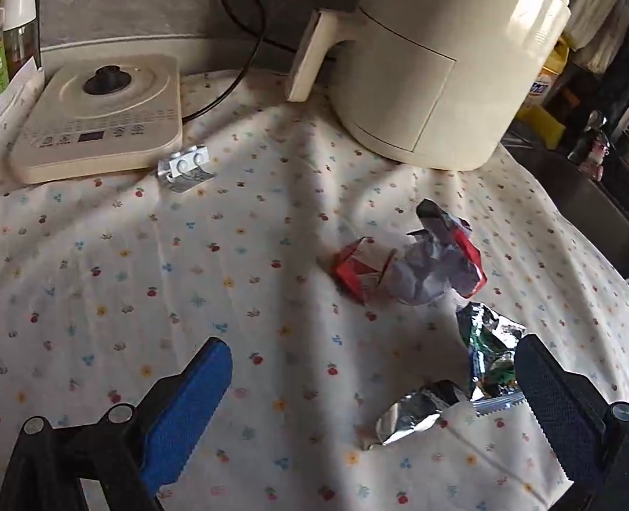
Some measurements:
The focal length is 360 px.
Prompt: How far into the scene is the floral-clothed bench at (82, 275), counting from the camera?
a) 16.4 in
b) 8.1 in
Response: b) 8.1 in

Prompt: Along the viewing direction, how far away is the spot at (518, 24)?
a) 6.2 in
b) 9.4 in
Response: b) 9.4 in

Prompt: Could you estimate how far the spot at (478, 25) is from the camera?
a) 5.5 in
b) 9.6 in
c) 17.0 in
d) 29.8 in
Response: b) 9.6 in

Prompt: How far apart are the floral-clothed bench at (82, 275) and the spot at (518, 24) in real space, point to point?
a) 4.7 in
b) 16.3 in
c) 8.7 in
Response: b) 16.3 in

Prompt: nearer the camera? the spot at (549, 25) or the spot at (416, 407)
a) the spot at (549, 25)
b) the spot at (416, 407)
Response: b) the spot at (416, 407)

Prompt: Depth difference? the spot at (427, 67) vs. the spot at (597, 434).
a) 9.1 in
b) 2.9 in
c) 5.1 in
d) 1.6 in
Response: a) 9.1 in

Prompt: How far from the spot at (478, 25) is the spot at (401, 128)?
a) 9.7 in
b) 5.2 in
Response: b) 5.2 in

